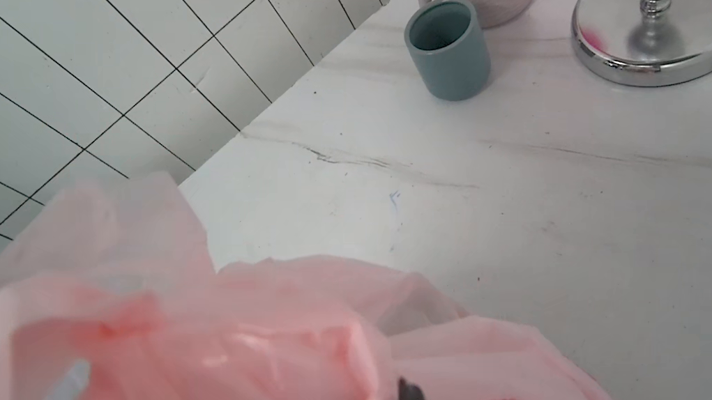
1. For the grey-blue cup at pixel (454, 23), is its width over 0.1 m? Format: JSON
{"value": false}
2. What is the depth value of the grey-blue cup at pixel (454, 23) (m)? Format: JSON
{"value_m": 0.485}
